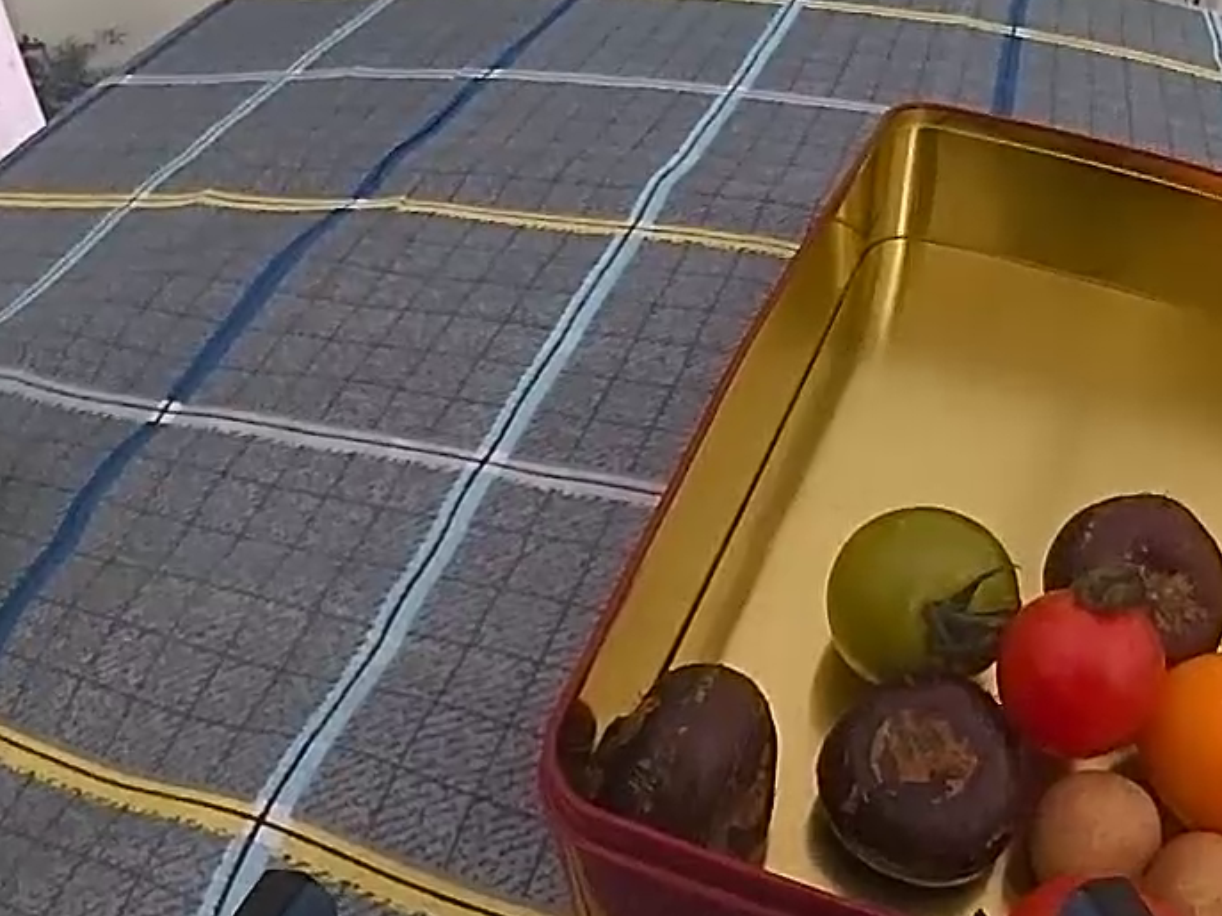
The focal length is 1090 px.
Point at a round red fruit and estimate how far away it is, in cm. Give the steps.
Location: (1077, 674)
Edges: (1068, 759), (1090, 604)
Size in pixels = √((1090 − 1068)² + (759 − 604)²) = 157 px
Physical size ≈ 2.8 cm
Depth = focal length × physical size ÷ size in pixels = 1090 × 2.8 ÷ 157 = 19.4 cm
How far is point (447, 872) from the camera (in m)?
0.200
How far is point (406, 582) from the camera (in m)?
0.245
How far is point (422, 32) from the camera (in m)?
0.451
